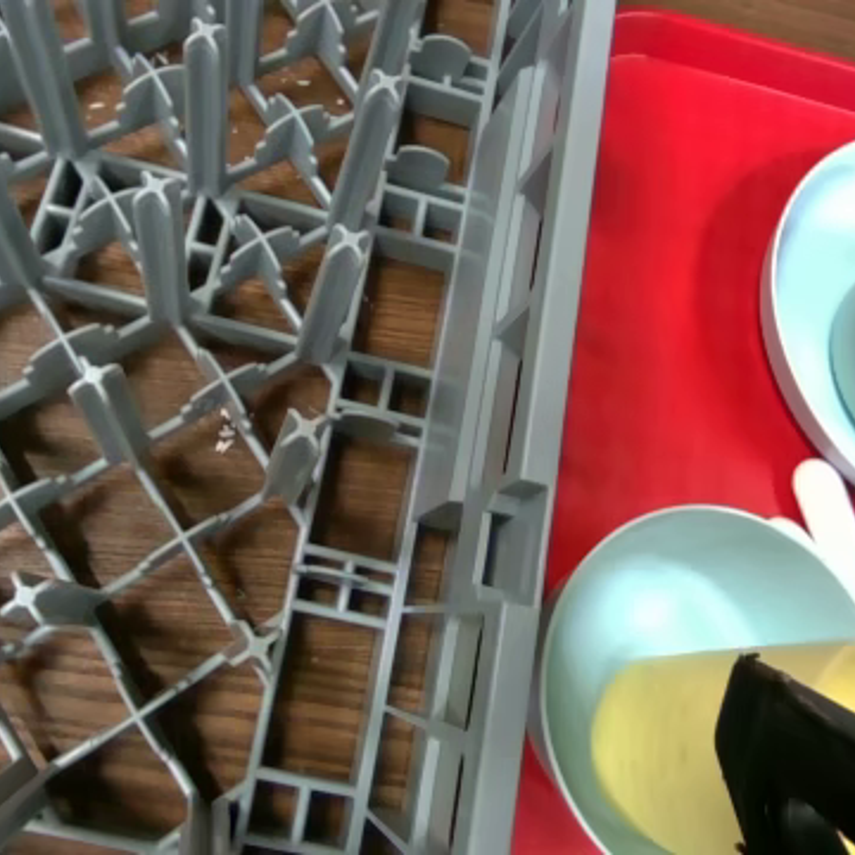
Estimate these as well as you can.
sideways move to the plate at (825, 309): 0.20 m right
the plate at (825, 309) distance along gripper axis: 0.25 m
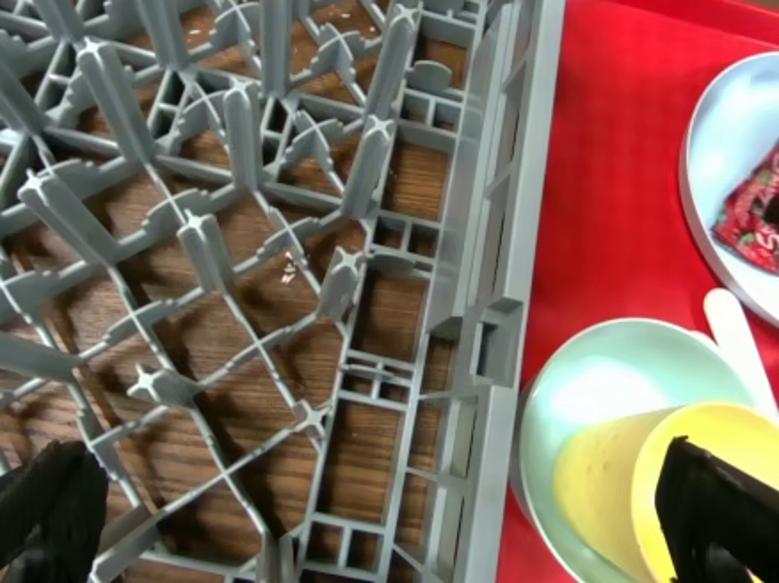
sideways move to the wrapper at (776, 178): 0.22 m right
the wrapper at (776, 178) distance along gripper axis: 0.24 m
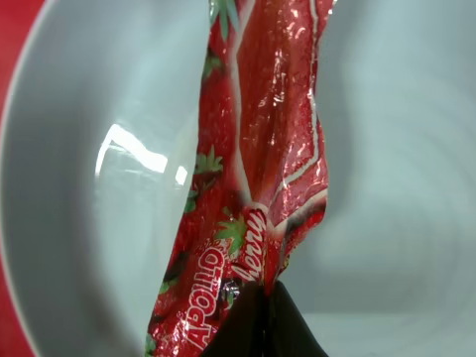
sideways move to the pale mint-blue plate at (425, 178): 0.04 m right
